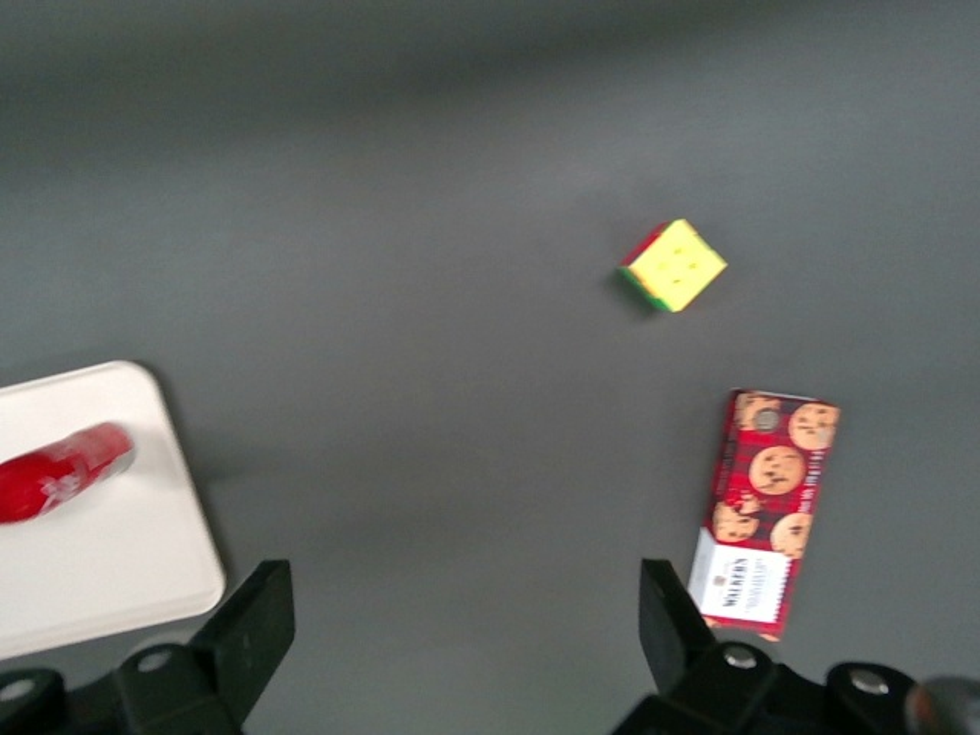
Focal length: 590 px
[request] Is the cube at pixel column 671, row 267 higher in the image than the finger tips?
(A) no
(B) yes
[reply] B
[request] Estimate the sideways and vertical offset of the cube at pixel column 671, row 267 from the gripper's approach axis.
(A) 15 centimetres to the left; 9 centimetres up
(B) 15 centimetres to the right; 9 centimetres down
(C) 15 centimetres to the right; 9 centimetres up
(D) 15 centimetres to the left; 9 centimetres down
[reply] C
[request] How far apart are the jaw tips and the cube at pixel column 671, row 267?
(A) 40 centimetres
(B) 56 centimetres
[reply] A
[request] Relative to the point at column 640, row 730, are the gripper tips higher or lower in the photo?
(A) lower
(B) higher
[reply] B
